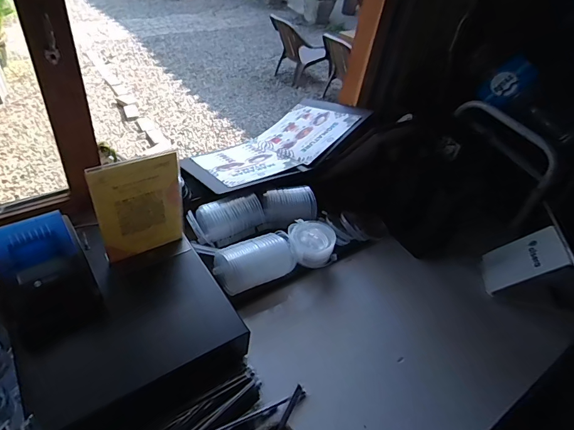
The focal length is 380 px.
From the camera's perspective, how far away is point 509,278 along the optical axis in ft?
2.764

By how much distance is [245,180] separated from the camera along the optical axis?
91.0 cm

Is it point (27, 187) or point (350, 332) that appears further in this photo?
point (27, 187)

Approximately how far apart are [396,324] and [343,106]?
25.02 inches

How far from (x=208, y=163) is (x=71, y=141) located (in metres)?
0.384

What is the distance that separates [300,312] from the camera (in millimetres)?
747

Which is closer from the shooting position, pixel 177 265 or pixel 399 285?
pixel 177 265

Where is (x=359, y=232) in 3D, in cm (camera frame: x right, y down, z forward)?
(17.2, 4.3, 91.4)

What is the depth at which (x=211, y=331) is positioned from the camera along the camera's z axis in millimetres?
628

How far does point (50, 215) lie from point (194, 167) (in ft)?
1.492

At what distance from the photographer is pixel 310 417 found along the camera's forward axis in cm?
62.4

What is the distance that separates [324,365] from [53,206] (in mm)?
648

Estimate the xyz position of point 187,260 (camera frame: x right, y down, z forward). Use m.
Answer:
(-0.199, 0.091, 0.733)

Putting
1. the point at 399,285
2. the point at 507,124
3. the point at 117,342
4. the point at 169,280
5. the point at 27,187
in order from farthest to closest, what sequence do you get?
the point at 27,187
the point at 507,124
the point at 399,285
the point at 169,280
the point at 117,342

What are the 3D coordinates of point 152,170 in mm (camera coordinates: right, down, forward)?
(-223, -73, 605)

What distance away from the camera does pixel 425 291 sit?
0.888m

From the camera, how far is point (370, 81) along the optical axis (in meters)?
1.025

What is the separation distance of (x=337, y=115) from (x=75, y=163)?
695 millimetres

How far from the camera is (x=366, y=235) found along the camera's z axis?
91.9 cm

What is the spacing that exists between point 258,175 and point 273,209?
0.099 meters

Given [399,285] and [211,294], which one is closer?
[211,294]

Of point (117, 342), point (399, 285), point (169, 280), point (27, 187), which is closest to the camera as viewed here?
point (117, 342)

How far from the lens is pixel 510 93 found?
3.199 feet
